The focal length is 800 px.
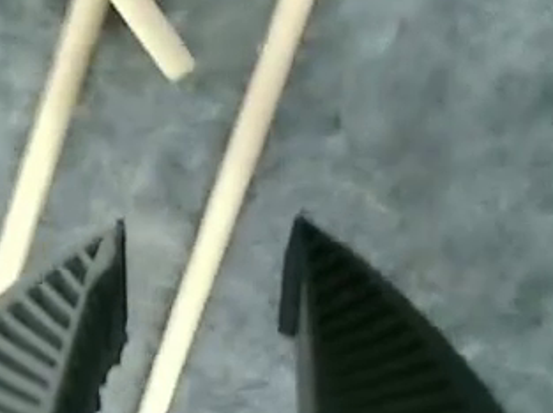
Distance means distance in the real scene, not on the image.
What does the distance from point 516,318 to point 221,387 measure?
6.2 centimetres

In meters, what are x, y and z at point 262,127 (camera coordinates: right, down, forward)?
(-0.003, -0.015, 0.154)

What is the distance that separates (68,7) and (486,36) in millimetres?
79

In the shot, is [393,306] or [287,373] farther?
[287,373]

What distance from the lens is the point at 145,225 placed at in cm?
16.3

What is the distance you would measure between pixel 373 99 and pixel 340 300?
5.0 cm

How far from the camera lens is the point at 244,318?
0.17 m

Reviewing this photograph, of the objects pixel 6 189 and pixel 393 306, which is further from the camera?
pixel 6 189

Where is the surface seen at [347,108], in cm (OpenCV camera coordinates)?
(1.3, -1.9, 15.2)

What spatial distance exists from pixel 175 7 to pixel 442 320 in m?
0.08

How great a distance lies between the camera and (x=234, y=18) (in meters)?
0.15

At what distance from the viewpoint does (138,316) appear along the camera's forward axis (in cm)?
17.0

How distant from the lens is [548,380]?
0.554 feet

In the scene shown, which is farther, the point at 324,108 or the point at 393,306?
the point at 324,108

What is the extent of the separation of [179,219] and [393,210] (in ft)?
0.14

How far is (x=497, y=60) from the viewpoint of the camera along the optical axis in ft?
0.48

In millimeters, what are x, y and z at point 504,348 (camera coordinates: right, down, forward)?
(45, 28, 167)

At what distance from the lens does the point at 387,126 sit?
0.15m

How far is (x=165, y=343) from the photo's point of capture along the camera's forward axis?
0.17 meters

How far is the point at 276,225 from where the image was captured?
0.16m
